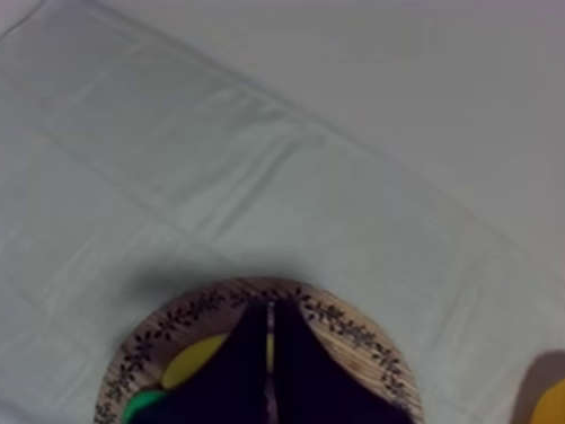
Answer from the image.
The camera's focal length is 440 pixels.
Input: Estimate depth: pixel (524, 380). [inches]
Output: It's roughly 15.7 inches from the lens.
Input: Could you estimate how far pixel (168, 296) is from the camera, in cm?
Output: That's 41.1 centimetres.
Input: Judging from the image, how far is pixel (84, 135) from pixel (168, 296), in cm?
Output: roughly 22.4 centimetres
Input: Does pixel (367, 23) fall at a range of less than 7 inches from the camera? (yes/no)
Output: No
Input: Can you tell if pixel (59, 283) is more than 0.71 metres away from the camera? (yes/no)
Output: No
